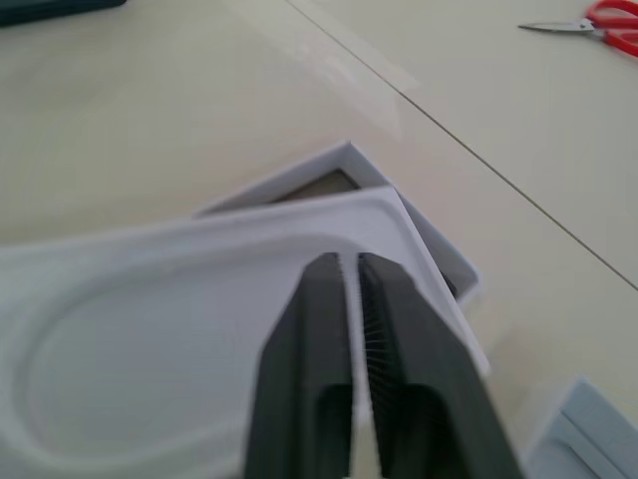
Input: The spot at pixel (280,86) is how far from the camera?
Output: 24.4 centimeters
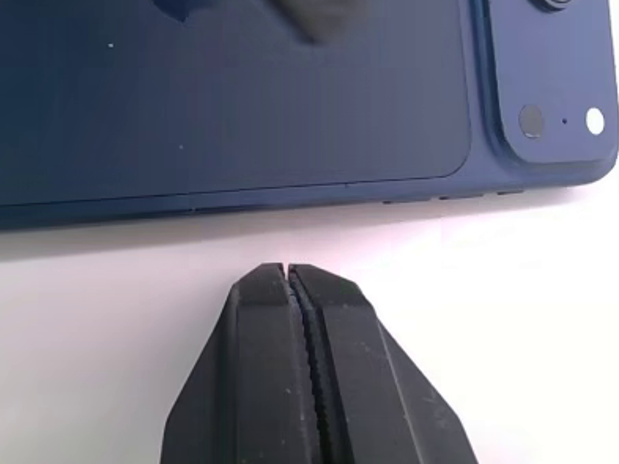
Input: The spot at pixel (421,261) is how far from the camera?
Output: 12.9 centimeters
